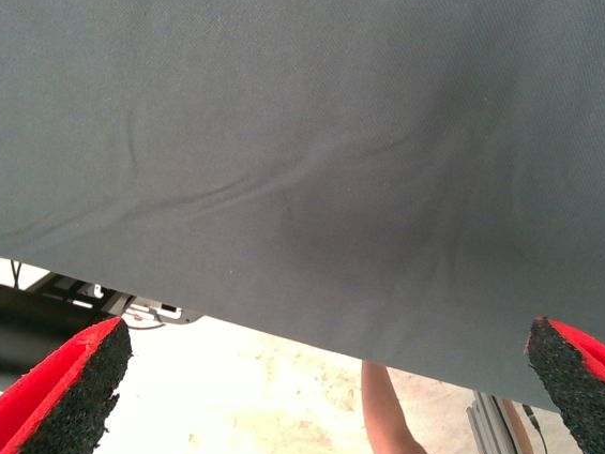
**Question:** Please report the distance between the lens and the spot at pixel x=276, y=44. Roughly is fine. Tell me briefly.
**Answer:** Around 0.16 m.

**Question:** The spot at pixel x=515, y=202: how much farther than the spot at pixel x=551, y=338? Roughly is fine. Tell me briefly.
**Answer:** Just about 0.10 m.

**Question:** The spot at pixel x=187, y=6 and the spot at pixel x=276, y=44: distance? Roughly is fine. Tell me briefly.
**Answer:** Best guess: 0.04 m.

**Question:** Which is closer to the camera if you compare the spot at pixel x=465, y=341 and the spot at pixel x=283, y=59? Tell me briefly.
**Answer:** It looks like the spot at pixel x=283, y=59 is nearer.

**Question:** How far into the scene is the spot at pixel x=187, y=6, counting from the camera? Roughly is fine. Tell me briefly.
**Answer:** It's about 0.15 m away.

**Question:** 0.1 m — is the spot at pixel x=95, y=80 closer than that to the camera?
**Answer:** nope

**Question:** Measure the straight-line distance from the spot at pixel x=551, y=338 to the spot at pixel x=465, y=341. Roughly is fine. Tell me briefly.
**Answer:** Roughly 0.16 m.

